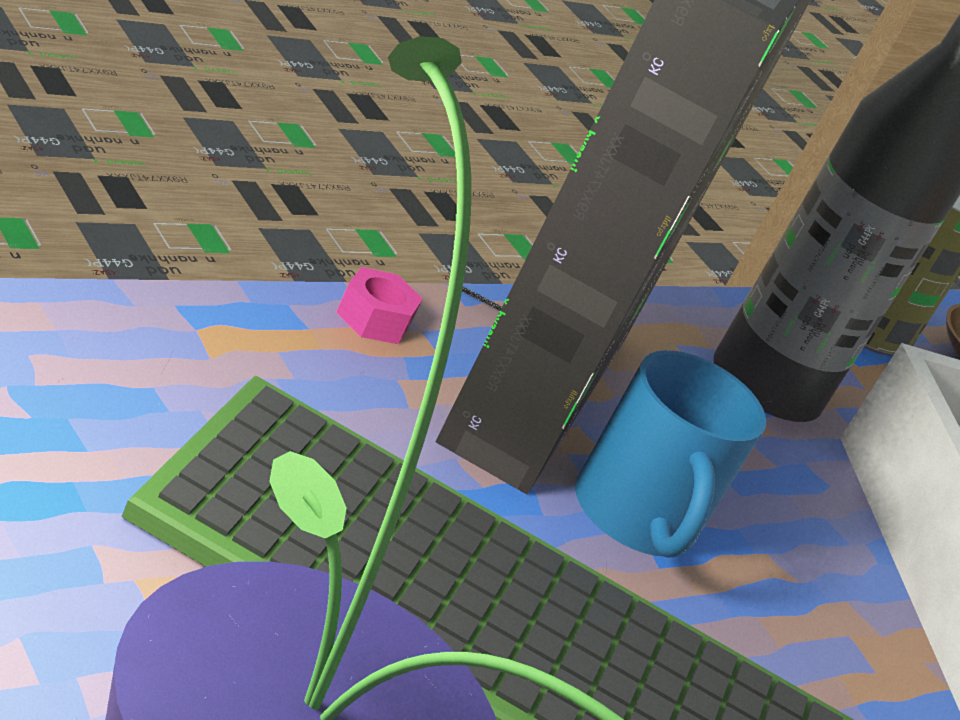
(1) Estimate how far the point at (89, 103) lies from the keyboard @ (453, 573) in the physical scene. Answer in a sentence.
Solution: The distance separating the keyboard @ (453, 573) and the point at (89, 103) is roughly 222.8 centimetres.
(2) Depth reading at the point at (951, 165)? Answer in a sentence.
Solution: The distance between the camera and the point at (951, 165) comes out to 102.3 centimetres.
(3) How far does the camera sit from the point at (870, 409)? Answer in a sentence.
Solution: The point at (870, 409) has a depth from the camera of 110.1 centimetres.
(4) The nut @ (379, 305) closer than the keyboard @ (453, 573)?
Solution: nope
